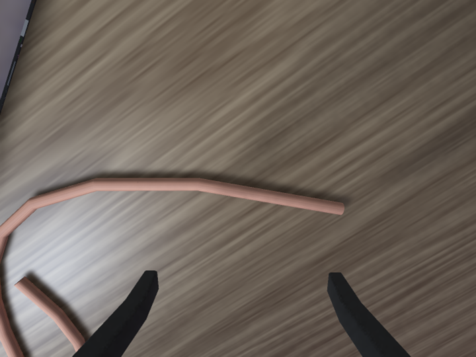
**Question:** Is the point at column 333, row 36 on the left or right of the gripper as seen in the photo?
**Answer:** The point at column 333, row 36? right.

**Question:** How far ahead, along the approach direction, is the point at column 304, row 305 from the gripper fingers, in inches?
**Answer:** 2.1 inches in the pointing direction.

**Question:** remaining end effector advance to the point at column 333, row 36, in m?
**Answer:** Estimated 0.059 metres.

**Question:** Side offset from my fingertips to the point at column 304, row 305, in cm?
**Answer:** Roughly 3.9 centimetres to the right.

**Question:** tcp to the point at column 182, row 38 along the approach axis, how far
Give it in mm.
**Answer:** It's 55 millimetres.

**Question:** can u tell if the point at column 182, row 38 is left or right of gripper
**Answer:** Hmm, left.

